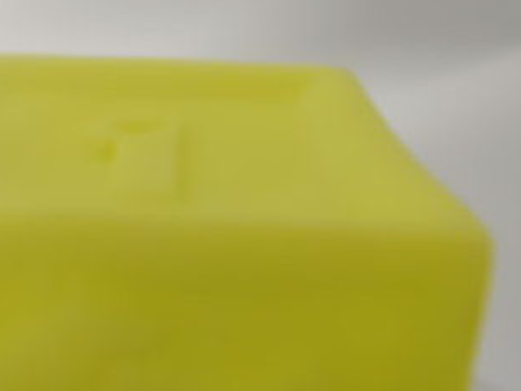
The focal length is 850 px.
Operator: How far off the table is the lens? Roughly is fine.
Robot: 0.23 m
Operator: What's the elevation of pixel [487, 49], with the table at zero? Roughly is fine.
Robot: 0.00 m
